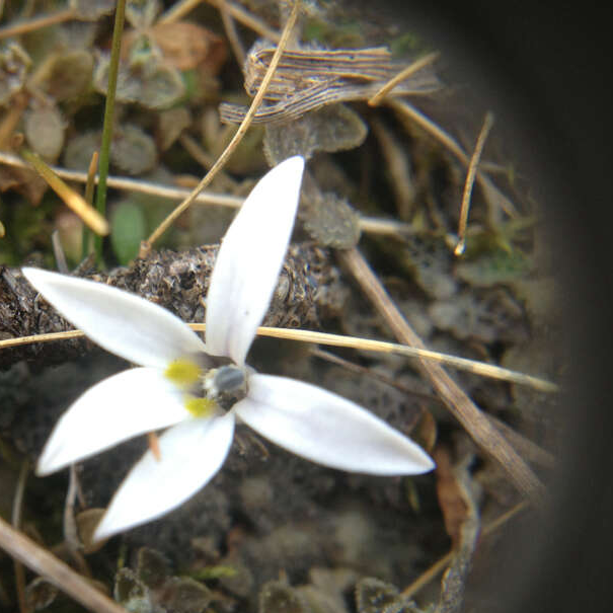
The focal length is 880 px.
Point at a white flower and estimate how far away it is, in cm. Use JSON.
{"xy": [208, 376], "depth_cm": 2.9}
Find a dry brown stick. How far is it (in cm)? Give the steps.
Position in the image: (446, 382)
Edges: (342, 252), (541, 502)
Size in pixels = sqrt((541 - 342)**2 + (502 - 252)**2) = 320 px
Real size ~ 1.2 cm
Distance = focal length * real size / size in pixels = 880 * 1.2 / 320 = 3.3 cm
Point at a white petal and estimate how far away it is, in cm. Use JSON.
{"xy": [251, 261], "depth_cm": 2.7}
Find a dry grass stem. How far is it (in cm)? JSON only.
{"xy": [271, 333], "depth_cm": 3.1}
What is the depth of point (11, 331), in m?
0.030
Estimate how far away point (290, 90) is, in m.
0.034
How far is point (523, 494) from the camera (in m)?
0.032
